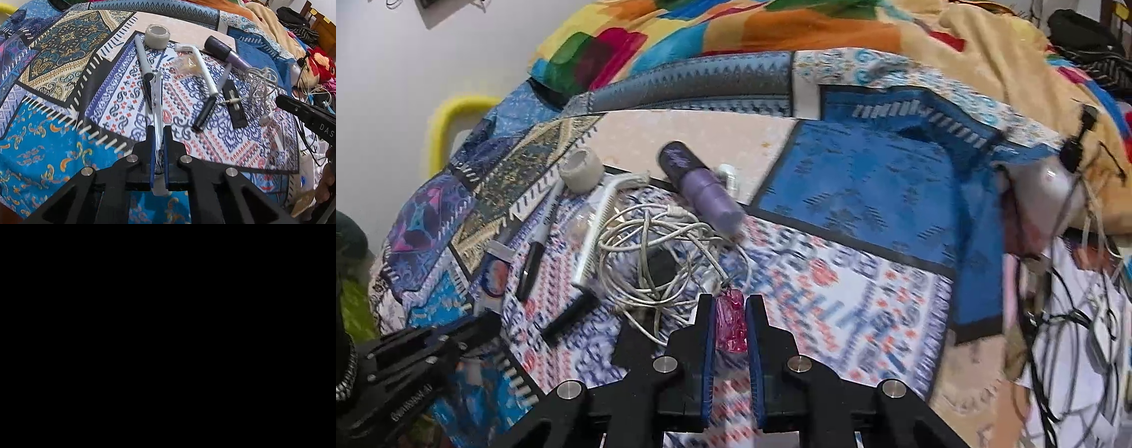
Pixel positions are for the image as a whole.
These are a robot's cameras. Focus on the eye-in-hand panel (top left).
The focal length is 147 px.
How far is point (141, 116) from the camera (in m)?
0.144
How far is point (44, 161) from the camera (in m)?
0.097
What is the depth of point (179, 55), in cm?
20.5
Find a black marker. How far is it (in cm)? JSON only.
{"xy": [144, 68], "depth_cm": 17.4}
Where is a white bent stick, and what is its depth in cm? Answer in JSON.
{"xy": [203, 68], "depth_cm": 17.0}
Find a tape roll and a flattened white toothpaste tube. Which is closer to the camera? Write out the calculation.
Tape roll: pixel (157, 36), depth ~ 18.9 cm
Flattened white toothpaste tube: pixel (157, 94), depth ~ 14.3 cm
Comparison: 14.3 < 18.9
Closer: flattened white toothpaste tube
